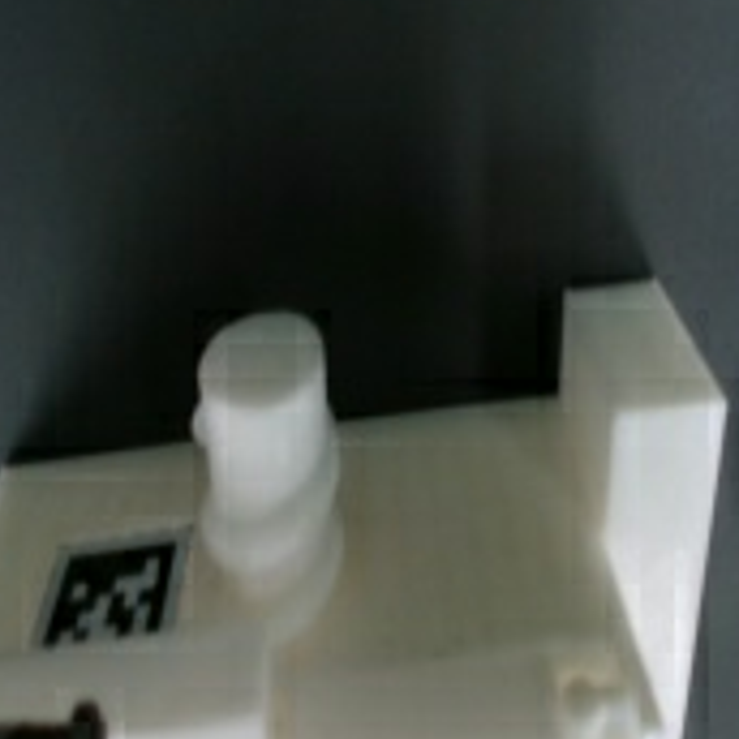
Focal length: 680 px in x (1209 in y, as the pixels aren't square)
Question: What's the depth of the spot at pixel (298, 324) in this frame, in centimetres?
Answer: 11.8 cm

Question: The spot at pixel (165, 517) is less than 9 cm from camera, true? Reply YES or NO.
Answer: NO

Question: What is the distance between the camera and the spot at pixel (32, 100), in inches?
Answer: 5.1 in

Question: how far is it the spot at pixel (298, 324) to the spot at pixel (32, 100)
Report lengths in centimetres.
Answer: 5.6 cm

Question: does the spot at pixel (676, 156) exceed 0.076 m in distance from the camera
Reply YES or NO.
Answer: YES

